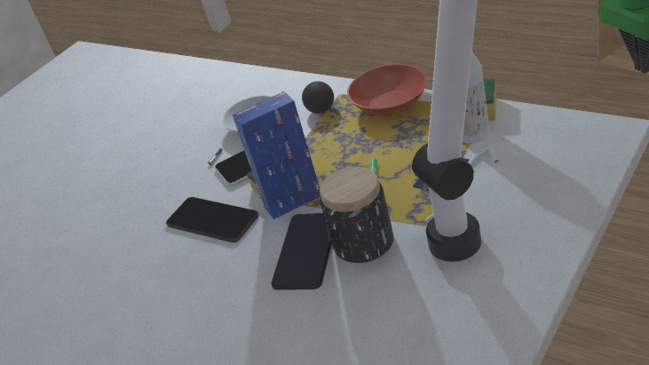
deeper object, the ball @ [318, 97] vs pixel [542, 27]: pixel [542, 27]
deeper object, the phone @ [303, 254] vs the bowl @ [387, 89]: bowl
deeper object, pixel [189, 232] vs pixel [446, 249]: pixel [189, 232]
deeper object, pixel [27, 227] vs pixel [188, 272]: pixel [27, 227]
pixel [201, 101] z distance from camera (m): 1.55
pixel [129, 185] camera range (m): 1.38
